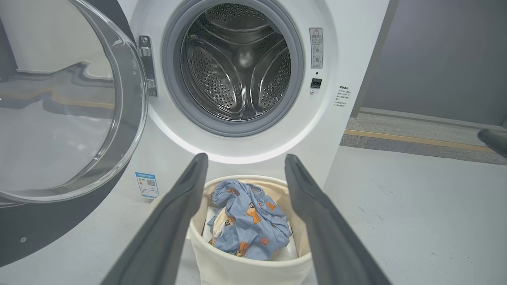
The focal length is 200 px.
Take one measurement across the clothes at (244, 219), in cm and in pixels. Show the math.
Real size ≈ 19.5 cm
Endpoints: (215, 213), (289, 230)
Size in the image = √((289 - 215)² + (230 - 213)²) = 76 px
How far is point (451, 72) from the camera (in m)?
1.270
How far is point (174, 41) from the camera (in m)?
0.439
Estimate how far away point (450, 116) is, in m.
1.426
